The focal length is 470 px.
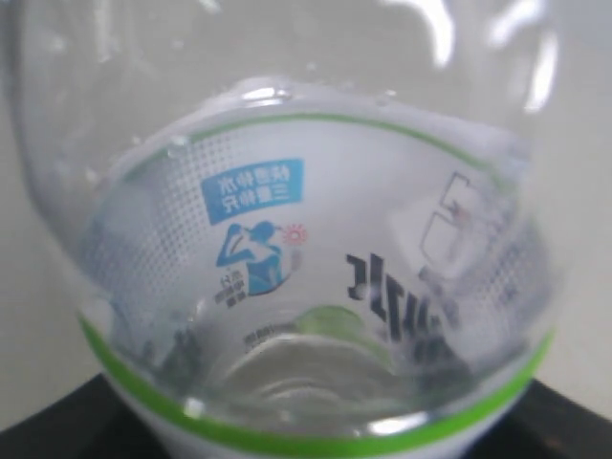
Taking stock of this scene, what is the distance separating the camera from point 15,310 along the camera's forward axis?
24.4 cm

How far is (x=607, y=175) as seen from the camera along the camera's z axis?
12.58 inches

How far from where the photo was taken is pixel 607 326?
23.4cm

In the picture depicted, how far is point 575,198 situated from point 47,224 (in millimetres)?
329

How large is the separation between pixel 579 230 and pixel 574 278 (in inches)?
1.61

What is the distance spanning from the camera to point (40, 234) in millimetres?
284

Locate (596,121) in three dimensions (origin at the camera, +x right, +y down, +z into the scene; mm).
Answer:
(214, -64, 350)

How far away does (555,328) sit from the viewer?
233 mm

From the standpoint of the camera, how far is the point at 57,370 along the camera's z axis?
219 millimetres

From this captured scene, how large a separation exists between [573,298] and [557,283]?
1.1cm

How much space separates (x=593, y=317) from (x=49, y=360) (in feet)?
0.870

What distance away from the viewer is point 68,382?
0.215 meters

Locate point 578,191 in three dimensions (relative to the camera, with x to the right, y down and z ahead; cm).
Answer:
(17.6, -1.2, 30.7)

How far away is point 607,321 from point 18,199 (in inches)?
13.74

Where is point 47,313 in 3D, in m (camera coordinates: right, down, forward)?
(-0.131, 0.053, 0.243)

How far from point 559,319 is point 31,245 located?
0.958ft

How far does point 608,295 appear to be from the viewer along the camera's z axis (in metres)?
0.248

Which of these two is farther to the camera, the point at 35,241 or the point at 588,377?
the point at 35,241

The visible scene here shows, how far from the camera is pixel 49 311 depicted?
9.61 inches
